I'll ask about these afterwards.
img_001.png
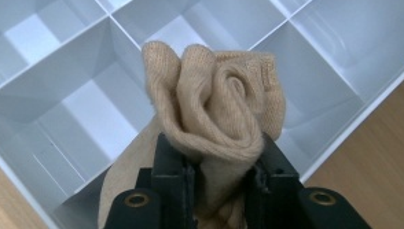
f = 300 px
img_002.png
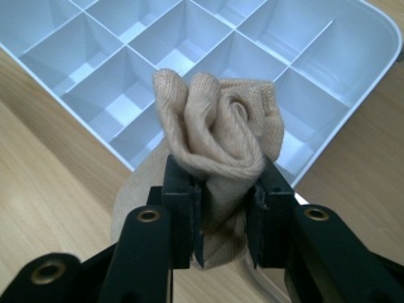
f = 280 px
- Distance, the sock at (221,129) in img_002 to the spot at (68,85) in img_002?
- 10.5 inches
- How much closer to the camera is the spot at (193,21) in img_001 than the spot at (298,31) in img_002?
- 2.8 inches
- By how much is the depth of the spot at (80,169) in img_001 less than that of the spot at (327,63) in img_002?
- 4.4 inches
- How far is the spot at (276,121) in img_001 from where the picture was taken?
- 3.8 inches
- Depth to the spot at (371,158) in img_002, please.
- 10.7 inches
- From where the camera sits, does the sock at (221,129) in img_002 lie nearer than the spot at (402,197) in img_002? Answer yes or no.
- Yes
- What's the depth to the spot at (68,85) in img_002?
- 11.5 inches
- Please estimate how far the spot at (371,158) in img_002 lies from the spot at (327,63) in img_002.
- 4.3 inches
